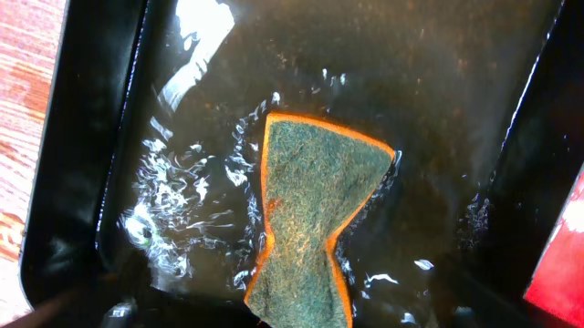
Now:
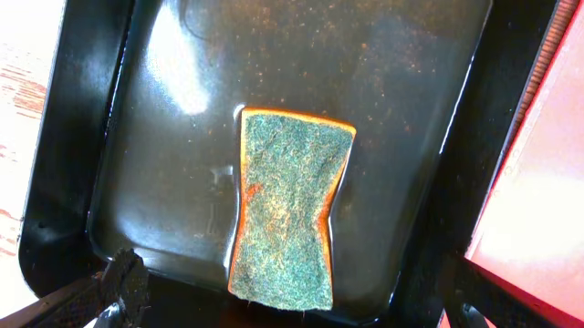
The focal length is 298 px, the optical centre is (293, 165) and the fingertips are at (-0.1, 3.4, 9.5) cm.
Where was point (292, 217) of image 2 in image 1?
[312, 241]
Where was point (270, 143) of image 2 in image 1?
[295, 155]
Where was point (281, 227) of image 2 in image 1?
[298, 251]
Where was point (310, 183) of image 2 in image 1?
[335, 205]
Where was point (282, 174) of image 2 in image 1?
[305, 191]
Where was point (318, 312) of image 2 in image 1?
out of view
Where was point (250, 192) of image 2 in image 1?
[270, 207]
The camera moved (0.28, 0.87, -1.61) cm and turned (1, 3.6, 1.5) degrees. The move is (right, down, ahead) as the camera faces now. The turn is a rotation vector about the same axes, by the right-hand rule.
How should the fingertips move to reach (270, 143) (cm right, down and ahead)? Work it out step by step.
In image 1: (295, 155)
Lens distortion: small
With the camera's turn undone = (295, 155) rotated by (-1, -3.6, -1.5) degrees = (276, 160)
Disparity in y = 160 - 143 = 17 px
Pixels from centre = 160 - 165 = -5 px
Depth = (focal length * move down - pixels from centre * move ahead) / disparity = (298 * 0.87 - (-5) * (-1.61)) / 17 = (259.26 - 8.05) / 17 = 251.21 / 17 = 14.8 cm
Right of the camera = (x - centre x) * depth / focal length = (270 - 293) * 14.8 / 298 = -1.1 cm
Down from the camera = (y - centre y) * depth / focal length = (143 - 165) * 14.8 / 298 = -1.1 cm
From the fingertips = (right, down, depth) - fingertips = (-1.1, -1.1, 14.8) - (-0.1, 3.4, 9.5) = (-1.0, -4.5, 5.3) cm
Between the fingers? no
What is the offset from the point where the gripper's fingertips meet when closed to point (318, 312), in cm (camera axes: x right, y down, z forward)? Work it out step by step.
In image 1: out of view, so can't triangulate
Estimated depth ~ 17.6 cm
Right of the camera = (x - centre x) * depth / focal length = (318 - 293) * 17.6 / 298 = 1.5 cm
Down from the camera = (y - centre y) * depth / focal length = (312 - 165) * 17.6 / 298 = 8.7 cm
From the fingertips = (right, down, depth) - fingertips = (1.5, 8.7, 17.6) - (-0.1, 3.4, 9.5) = (1.6, 5.3, 8.1) cm
Between the fingers? no
